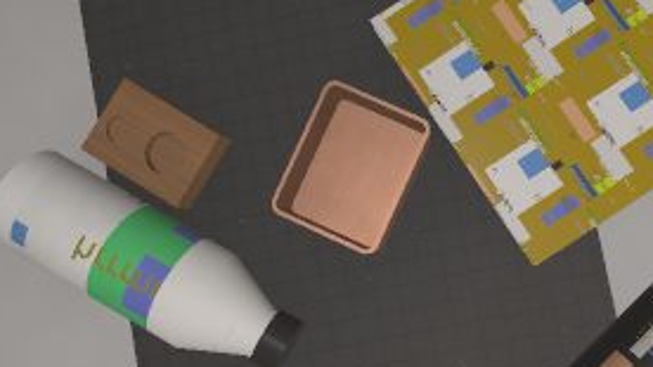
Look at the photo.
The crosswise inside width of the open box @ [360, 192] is 5 cm.
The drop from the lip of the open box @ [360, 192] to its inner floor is 4 cm.
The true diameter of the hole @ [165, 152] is 2 cm.
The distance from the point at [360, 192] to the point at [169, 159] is 10 cm.
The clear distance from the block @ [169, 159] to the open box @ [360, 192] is 4 cm.
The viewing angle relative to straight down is 10 deg.
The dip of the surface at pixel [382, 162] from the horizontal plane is 0 deg.
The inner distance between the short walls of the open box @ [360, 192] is 7 cm.
